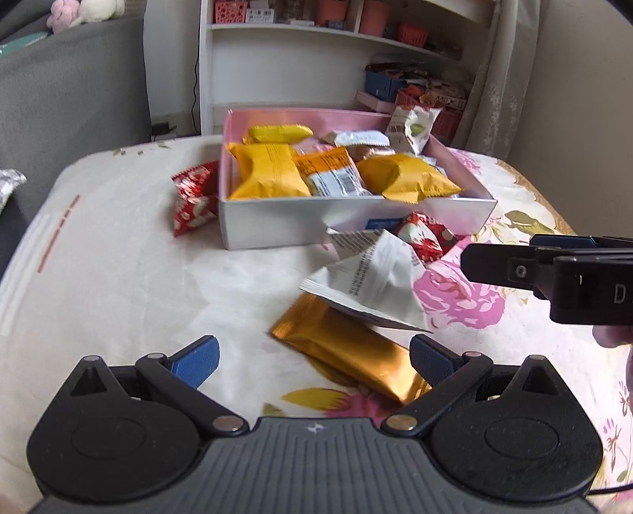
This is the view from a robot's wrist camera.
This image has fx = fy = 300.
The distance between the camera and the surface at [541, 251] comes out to 87 mm.
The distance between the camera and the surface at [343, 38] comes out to 909 mm.
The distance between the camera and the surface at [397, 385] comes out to 156 mm.
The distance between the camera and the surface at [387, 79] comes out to 925 mm.
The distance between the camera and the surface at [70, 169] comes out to 277 mm.
